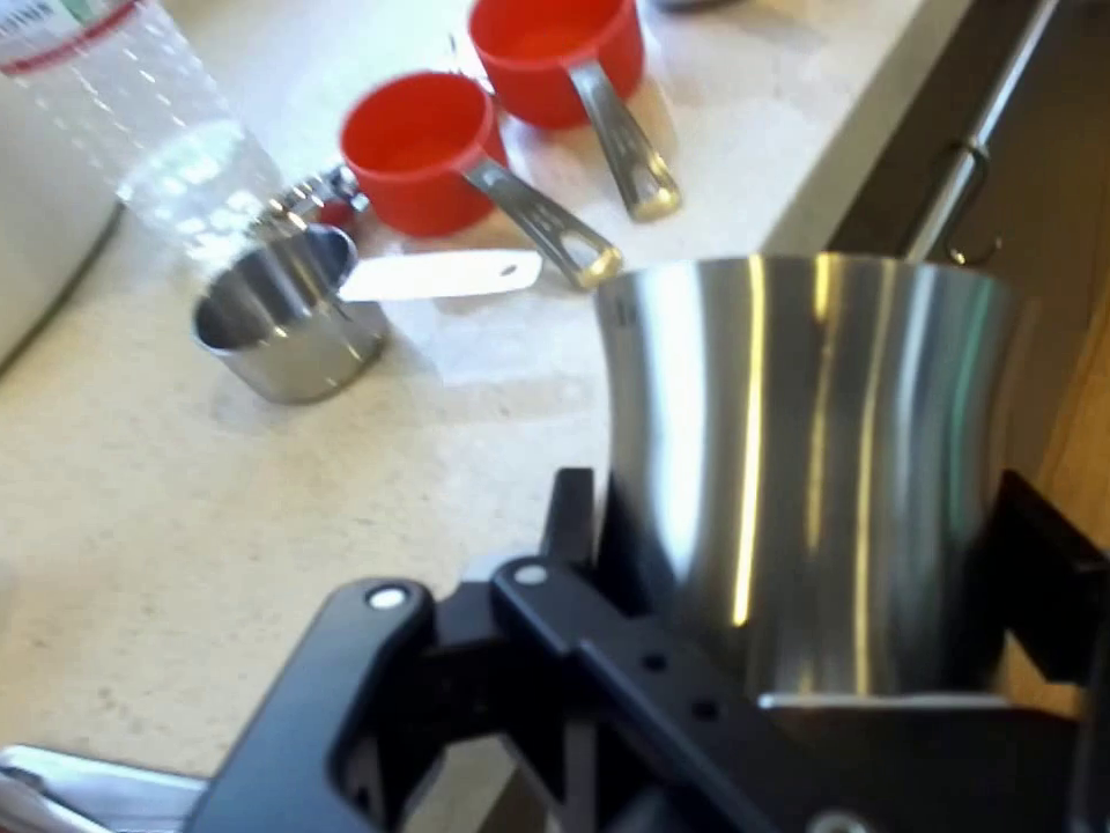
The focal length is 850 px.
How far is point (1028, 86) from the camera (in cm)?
44.3
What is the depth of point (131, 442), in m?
0.319
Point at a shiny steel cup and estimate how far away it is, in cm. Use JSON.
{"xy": [801, 462], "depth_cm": 12.6}
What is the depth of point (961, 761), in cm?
8.8
